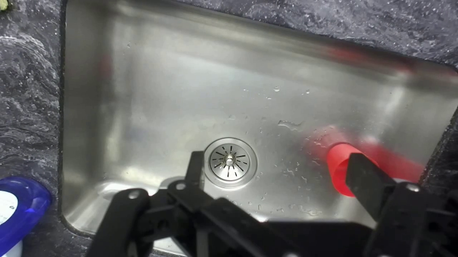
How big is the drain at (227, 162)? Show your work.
Real size ≈ 9.8 cm
Opposite edges: (208, 163), (256, 162)
Size in pixels = √((256 − 208)² + (163 − 162)²) = 48 px
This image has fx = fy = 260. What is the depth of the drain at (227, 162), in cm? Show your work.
Depth = focal length × real size / size in pixels = 260 × 9.8 / 48 = 53.1 cm
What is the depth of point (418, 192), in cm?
11.3
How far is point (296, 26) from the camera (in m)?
0.311
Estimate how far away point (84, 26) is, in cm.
40.0
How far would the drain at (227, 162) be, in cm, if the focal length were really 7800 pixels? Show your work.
Depth = focal length × real size / size in pixels = 7800 × 9.8 / 48 = 1592.5 cm
